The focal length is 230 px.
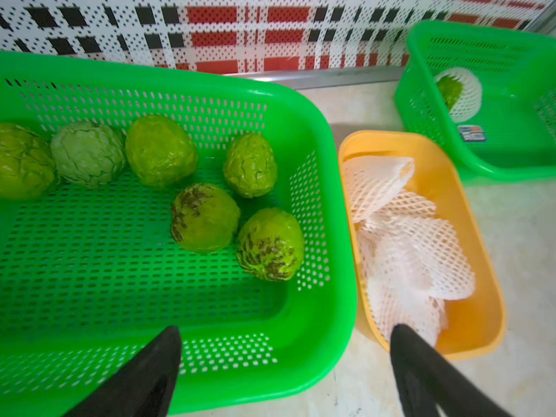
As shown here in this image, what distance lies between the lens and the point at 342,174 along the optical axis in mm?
253

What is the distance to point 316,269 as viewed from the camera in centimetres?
22.2

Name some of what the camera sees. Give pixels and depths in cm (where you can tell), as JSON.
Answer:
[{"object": "yellow tray", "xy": [443, 188], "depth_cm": 30.4}, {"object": "net", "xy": [471, 93]}]

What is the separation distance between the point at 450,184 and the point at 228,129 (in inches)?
11.41

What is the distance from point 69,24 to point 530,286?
0.703 metres

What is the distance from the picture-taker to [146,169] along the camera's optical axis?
23.4 cm

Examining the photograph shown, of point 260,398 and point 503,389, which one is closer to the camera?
point 260,398

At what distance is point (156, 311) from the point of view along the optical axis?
244 mm

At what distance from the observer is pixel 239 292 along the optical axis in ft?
0.861

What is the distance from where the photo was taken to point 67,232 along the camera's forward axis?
10.02 inches

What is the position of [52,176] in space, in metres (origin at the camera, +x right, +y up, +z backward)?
(-0.228, 0.031, -0.244)

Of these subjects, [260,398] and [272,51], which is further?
[272,51]

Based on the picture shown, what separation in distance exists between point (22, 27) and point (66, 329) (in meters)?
0.329

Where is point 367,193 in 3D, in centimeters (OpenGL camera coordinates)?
(10.3, 1.6, -26.5)

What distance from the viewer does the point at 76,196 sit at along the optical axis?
26.8 cm

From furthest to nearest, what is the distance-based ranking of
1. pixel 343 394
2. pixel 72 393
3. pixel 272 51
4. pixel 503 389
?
pixel 272 51 → pixel 503 389 → pixel 343 394 → pixel 72 393

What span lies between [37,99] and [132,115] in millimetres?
78

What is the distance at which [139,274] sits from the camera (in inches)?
9.94
